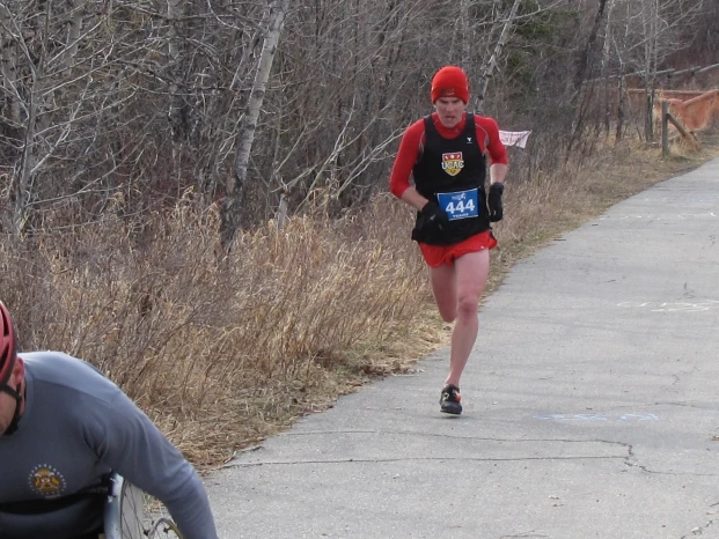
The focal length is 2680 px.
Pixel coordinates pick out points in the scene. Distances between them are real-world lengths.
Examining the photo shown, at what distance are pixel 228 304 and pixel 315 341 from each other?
1.58 m

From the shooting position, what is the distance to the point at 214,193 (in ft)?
82.8

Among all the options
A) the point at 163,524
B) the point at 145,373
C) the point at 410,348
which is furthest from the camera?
the point at 410,348

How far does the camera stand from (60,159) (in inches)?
818

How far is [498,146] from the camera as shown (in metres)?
15.1

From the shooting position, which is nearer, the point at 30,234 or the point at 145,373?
the point at 145,373

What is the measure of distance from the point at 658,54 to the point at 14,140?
5769 centimetres

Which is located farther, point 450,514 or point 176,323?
point 176,323

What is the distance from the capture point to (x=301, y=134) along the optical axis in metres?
30.0

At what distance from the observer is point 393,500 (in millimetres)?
11308

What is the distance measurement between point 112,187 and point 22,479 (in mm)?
15733

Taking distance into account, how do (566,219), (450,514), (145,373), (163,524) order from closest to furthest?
(163,524)
(450,514)
(145,373)
(566,219)

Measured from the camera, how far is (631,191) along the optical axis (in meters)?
45.4

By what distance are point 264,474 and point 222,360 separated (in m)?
2.80

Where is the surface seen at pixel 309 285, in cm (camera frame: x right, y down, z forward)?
(-33, 10, 1761)

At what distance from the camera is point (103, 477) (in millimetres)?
6043

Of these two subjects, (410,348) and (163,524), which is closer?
(163,524)

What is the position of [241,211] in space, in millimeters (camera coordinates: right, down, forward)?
(-985, -488, 22336)

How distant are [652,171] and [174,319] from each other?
39.5 meters

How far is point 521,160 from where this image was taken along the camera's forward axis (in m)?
44.0

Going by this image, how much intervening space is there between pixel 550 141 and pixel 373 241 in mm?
27567

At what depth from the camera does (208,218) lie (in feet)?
59.1

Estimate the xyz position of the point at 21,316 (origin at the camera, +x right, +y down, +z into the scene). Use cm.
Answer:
(-153, 21, 1211)
